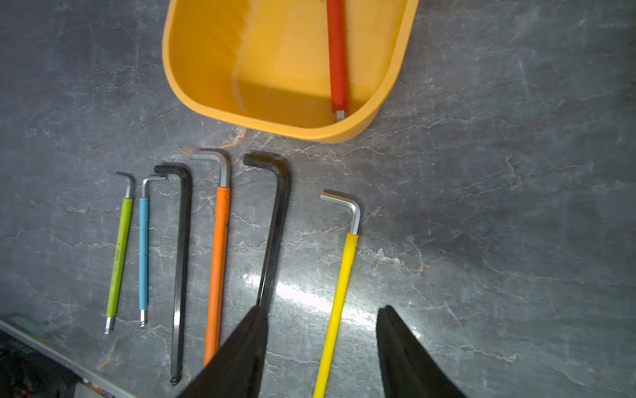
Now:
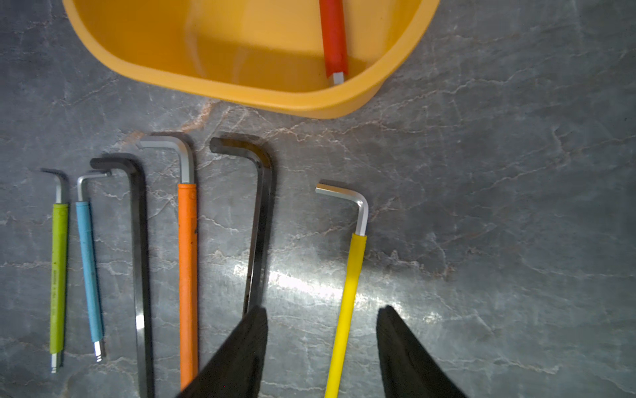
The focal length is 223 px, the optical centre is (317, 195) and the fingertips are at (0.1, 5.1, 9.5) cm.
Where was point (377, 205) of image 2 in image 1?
[368, 211]
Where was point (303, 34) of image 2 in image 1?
[316, 81]
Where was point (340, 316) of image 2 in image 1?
[334, 300]
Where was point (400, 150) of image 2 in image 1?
[387, 169]
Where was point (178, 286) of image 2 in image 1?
[209, 268]
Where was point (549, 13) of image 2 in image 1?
[502, 71]
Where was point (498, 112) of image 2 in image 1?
[464, 143]
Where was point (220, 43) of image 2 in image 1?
[255, 86]
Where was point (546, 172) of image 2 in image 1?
[502, 192]
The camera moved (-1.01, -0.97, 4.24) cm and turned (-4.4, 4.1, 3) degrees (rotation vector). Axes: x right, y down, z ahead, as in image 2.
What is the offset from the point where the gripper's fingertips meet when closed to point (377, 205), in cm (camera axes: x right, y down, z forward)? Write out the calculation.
In image 1: (368, 211)
Lens distortion: small
Without the rotation = (368, 211) rotated by (4.4, -4.1, -3) degrees = (352, 192)
Parallax in x = 352 − 377 = -25 px
Pixels from centre = 352 − 317 = 35 px
Depth = (focal length × move right − pixels from centre × move ahead) / parallax = (223 × (-1.01) − 35 × 4.24) / (-25) = (-225.23 − 148.4) / (-25) = -373.63 / (-25) = 14.9 cm
Right of the camera = (x − centre x) × depth / focal length = (377 − 317) × 14.9 / 223 = 4.0 cm
Down from the camera = (y − centre y) × depth / focal length = (205 − 195) × 14.9 / 223 = 0.7 cm
From the fingertips = (right, down, depth) − fingertips = (4.0, 0.7, 14.9) − (0.1, 5.1, 9.5) = (3.9, -4.4, 5.4) cm
Between the fingers? no
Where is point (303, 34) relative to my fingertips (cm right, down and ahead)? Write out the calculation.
In image 1: (316, 81)
Lens distortion: small
Without the rotation = (316, 81) rotated by (4.4, -4.1, -3) degrees = (293, 59)
Parallax in y = 59 − 34 = 25 px
Pixels from centre = 59 − 195 = -136 px
Depth = (focal length × move down − pixels from centre × move ahead) / parallax = (223 × (-0.97) − (-136) × 4.24) / 25 = (-216.31 − (-576.64)) / 25 = 360.33 / 25 = 14.4 cm
Right of the camera ≈ -0.9 cm
Down from the camera ≈ -9.7 cm
From the fingertips = (right, down, depth) − fingertips = (-0.9, -9.7, 14.4) − (0.1, 5.1, 9.5) = (-1.0, -14.8, 4.9) cm
Between the fingers? no
